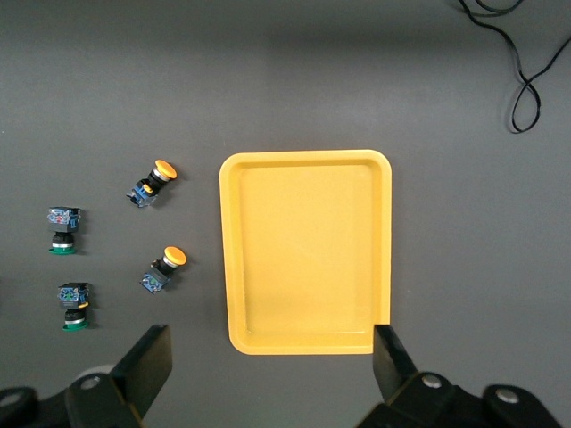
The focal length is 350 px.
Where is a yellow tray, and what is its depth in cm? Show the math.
Pixel: (308, 254)
Edge pixels: (305, 152), (305, 354)
Apparent size = 354 - 152 = 202 px
Real size ≈ 33.3 cm
Distance = focal length * real size / apparent size = 350 * 33.3 / 202 = 57.7 cm
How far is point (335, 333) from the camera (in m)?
0.594
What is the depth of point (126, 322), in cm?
61.3
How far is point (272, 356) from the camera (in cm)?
60.9
